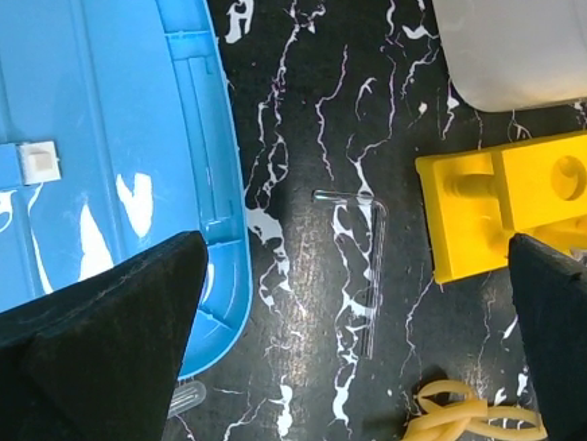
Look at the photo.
After mirroring the image top-to-bottom, is the blue lid at (72, 41) on the left or right side?
left
The blue lid at (72, 41) sits toward which compass direction, east or west, if this photo was taken with the camera level and looking south?
east
